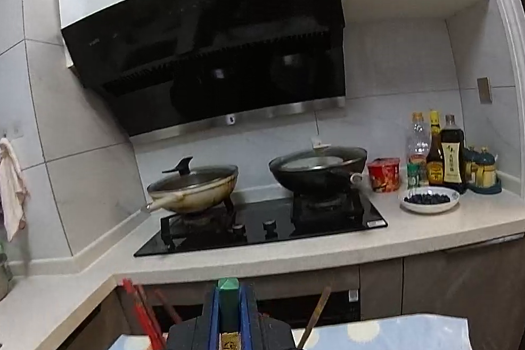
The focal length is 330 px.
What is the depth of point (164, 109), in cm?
121.3
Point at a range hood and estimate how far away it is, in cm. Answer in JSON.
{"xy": [227, 46], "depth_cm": 90.6}
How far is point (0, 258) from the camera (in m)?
0.872
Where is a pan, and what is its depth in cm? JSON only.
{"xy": [191, 190], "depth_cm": 100.2}
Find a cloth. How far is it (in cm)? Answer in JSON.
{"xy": [11, 181], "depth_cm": 85.6}
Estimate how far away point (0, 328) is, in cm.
64.9
